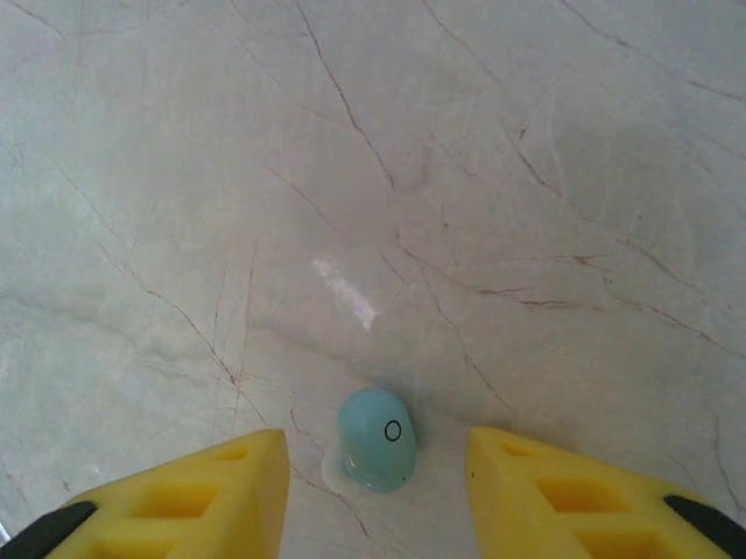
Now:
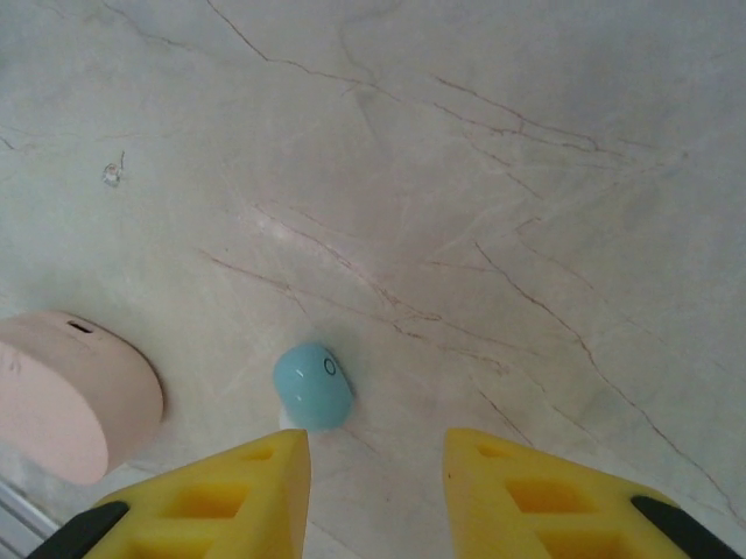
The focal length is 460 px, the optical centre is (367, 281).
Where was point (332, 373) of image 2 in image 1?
moved
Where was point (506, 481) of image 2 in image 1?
on the gripper
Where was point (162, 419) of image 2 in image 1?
out of view
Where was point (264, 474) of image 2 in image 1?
on the gripper
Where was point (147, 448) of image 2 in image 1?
out of view
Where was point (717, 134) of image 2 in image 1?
out of view
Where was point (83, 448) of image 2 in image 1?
out of view
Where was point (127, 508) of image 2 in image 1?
on the gripper
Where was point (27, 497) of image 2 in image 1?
out of view
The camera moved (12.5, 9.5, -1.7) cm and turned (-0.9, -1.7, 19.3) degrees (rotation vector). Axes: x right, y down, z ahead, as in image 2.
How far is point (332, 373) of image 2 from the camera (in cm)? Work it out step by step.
Match in image 1: it moved, so can't triangulate
Depth ≈ 10.7 cm
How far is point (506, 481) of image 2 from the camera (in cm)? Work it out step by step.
Match in image 1: it moves with the camera, so can't triangulate
Depth ≈ 6.8 cm
